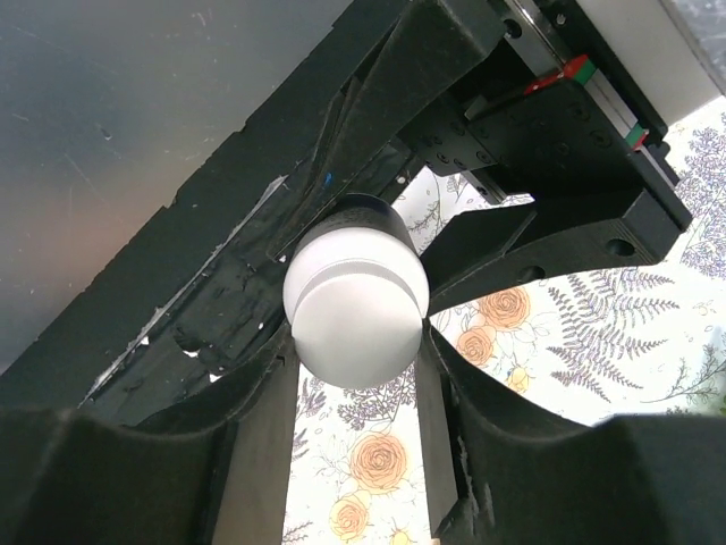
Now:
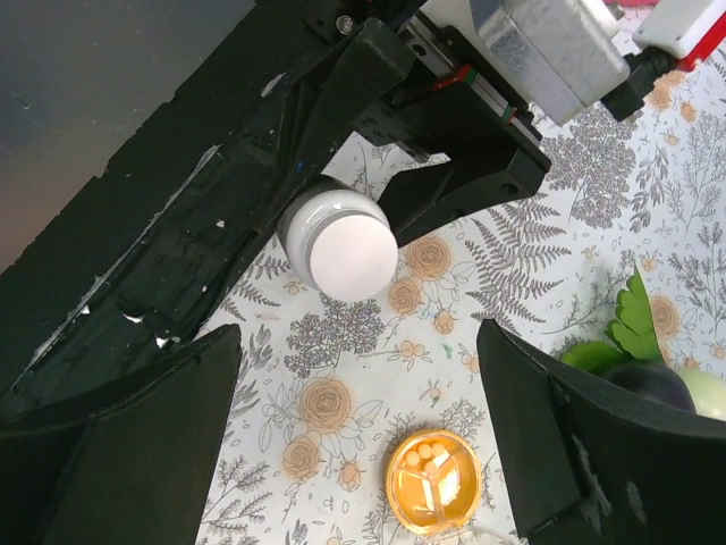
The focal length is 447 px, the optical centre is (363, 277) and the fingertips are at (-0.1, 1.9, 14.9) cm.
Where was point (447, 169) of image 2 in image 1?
[528, 212]
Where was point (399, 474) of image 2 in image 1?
out of view
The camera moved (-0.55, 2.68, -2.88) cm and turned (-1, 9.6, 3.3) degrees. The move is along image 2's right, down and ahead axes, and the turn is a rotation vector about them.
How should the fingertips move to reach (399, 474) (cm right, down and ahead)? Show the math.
Same point in image 1: out of view, so can't triangulate
Estimated depth ≈ 32.9 cm
Right of the camera = (x - centre x) × depth / focal length = (399 - 363) × 32.9 / 447 = 2.6 cm
Down from the camera = (y - centre y) × depth / focal length = (474 - 277) × 32.9 / 447 = 14.5 cm
Offset = (right, down, depth) - fingertips = (2.6, 14.5, 32.9) - (-0.1, 1.9, 14.9) = (2.7, 12.6, 18.0) cm
Between the fingers? no
